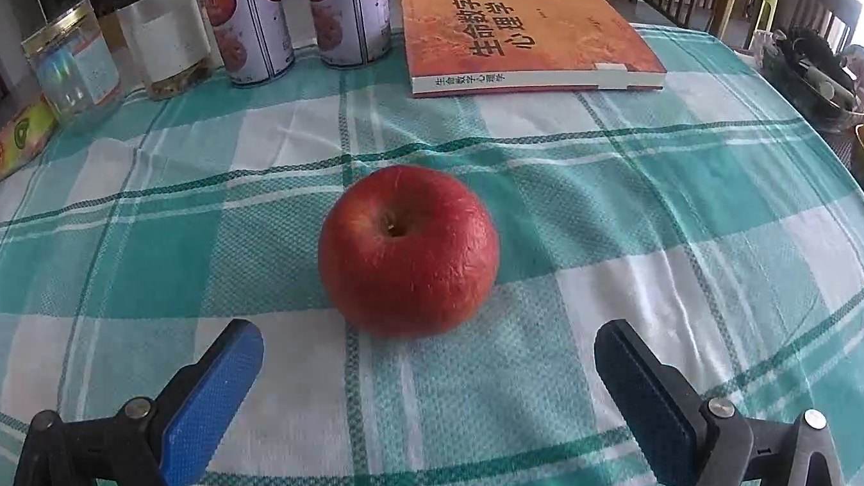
Using a heat-style depth colormap where near is light and far is dark, would the red apple at column 407, row 247 or the orange book at column 468, row 38 be the darker patch? Select the orange book at column 468, row 38 or the red apple at column 407, row 247.
A) the red apple B) the orange book
=> B
Suppose someone stood far beyond both objects, looking straight back toward the camera. Which would be nearer to them, the orange book at column 468, row 38 or the red apple at column 407, row 247?
A) the red apple B) the orange book
=> B
Measuring in pixels up from the bottom edge of the photo, is the red apple at column 407, row 247 at a lesser height than the orange book at column 468, row 38?
A) yes B) no
=> A
